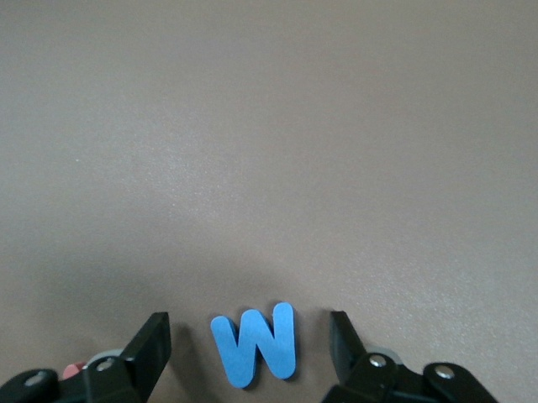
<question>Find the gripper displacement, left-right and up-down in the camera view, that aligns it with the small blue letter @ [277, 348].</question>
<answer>0.014 metres to the right, 0.004 metres down</answer>
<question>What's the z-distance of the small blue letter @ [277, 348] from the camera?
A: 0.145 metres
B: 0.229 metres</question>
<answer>A</answer>
